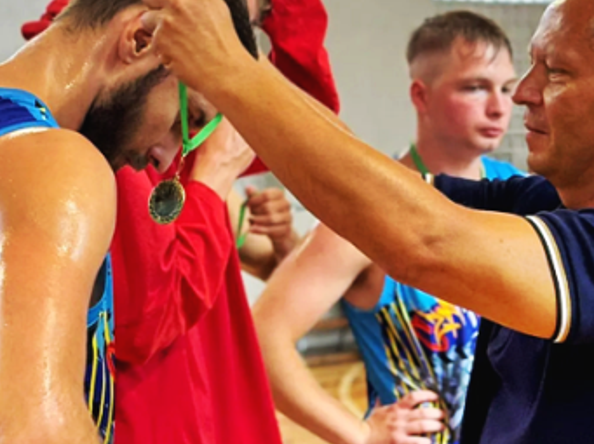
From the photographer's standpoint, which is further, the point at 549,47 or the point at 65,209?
the point at 549,47

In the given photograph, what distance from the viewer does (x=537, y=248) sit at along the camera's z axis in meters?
1.59

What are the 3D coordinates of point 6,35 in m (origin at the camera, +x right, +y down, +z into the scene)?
(-2.20, -1.41, 10.16)

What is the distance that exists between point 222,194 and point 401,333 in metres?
0.80

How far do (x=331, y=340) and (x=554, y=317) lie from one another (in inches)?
387

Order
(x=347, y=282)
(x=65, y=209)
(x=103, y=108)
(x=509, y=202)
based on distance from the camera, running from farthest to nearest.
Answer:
(x=347, y=282) > (x=509, y=202) > (x=103, y=108) > (x=65, y=209)

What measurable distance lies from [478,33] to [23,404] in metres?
1.95

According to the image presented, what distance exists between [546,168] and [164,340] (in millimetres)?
662

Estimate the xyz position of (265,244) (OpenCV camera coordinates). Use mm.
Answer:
(-82, 60, 3503)

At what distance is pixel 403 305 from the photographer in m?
2.94

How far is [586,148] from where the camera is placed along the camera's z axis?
1.86 m

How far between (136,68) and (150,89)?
40 millimetres

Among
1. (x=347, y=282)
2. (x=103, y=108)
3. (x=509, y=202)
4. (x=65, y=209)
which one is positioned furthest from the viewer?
(x=347, y=282)

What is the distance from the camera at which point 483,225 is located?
158 centimetres

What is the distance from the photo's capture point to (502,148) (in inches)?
536

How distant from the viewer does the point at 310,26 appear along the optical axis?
8.95 ft

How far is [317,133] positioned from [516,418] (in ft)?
1.82

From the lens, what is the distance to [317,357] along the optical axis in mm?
11160

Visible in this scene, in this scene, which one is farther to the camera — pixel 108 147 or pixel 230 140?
pixel 230 140

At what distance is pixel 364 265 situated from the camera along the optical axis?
9.58 ft

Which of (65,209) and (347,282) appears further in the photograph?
(347,282)

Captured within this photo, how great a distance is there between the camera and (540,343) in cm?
180

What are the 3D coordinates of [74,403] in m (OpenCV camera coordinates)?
(-0.25, 0.20, 1.49)
